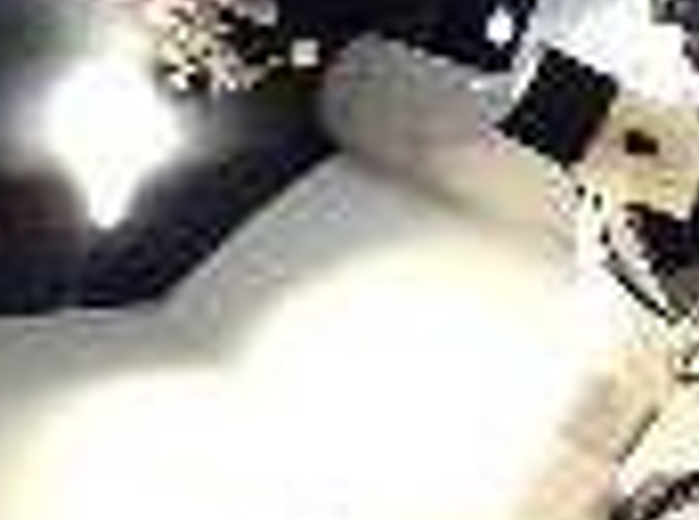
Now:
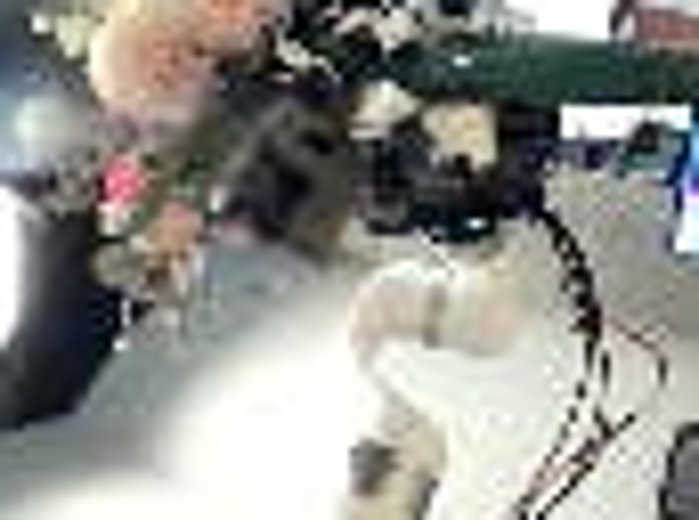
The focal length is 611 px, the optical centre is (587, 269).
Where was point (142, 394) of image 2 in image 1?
[222, 295]
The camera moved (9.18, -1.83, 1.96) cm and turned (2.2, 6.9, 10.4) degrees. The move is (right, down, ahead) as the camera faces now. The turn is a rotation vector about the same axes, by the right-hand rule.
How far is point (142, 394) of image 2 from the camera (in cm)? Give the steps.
Same point in image 1: (222, 295)
Lens distortion: too large to triangulate
Depth by eye ≈ 220.2 cm
